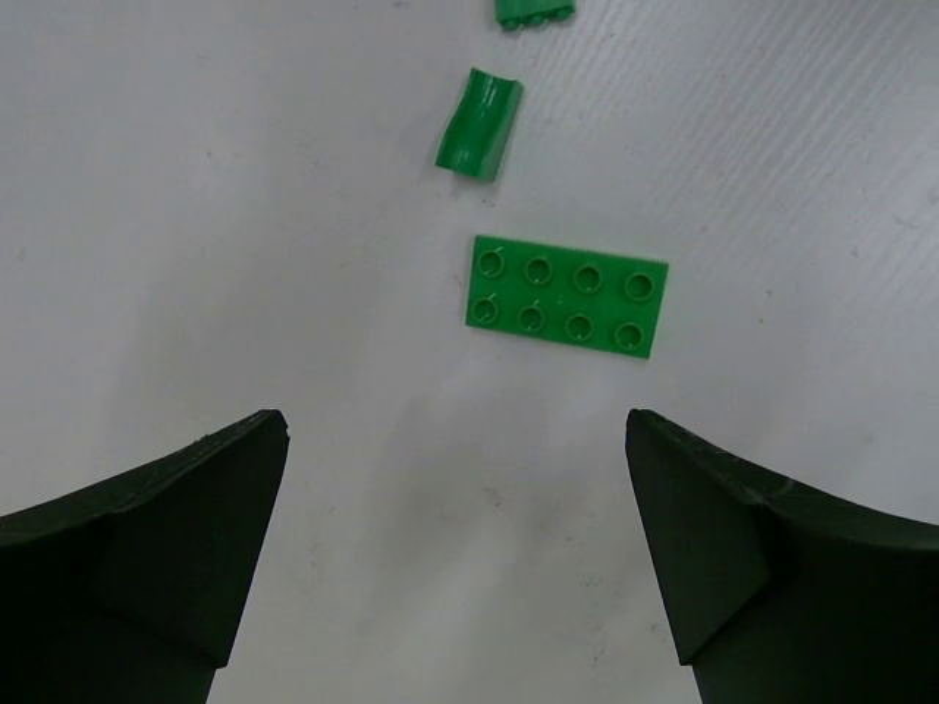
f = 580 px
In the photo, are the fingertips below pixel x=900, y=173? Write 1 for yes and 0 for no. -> 1.
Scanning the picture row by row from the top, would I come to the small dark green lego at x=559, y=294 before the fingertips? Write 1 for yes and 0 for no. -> 1.
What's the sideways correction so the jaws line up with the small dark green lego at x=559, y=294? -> Around 34 millimetres to the right.
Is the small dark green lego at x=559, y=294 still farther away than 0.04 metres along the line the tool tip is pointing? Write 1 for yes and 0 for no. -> 1
